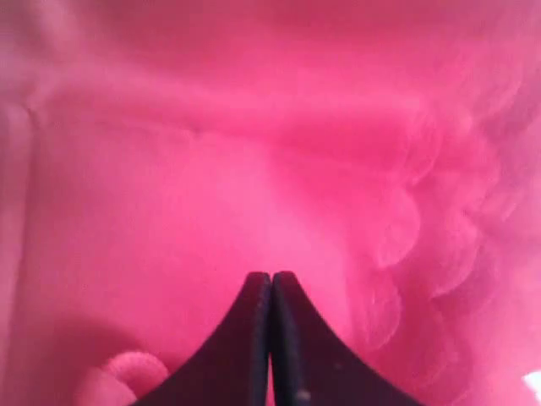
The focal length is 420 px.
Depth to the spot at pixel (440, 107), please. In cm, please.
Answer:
roughly 16 cm
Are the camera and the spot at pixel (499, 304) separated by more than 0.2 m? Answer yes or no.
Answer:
no
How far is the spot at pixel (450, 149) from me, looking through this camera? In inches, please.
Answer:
roughly 6 in
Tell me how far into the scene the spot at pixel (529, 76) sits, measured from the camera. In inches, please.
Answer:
roughly 6 in
